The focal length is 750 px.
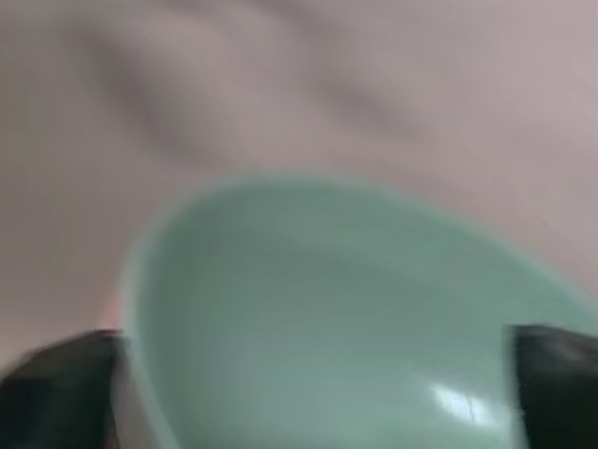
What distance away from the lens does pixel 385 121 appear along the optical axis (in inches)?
12.11

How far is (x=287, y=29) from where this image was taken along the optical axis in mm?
322

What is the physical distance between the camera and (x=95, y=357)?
90 mm

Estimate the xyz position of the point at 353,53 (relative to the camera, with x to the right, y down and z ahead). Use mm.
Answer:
(23, -73, 329)

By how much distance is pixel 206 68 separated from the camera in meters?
0.288

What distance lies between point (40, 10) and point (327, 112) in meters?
0.115

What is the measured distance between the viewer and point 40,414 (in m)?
0.071

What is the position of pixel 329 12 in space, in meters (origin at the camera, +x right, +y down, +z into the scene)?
(0.013, -0.095, 0.342)

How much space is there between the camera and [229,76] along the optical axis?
11.41 inches

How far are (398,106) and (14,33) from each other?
6.07 inches

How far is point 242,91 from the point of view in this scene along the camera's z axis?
287 millimetres

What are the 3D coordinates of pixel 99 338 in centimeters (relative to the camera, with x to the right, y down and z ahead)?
(-2.7, 1.5, 9.7)

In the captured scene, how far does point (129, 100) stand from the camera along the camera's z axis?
0.857 feet

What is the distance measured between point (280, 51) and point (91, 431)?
0.249 m

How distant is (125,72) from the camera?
0.270 meters
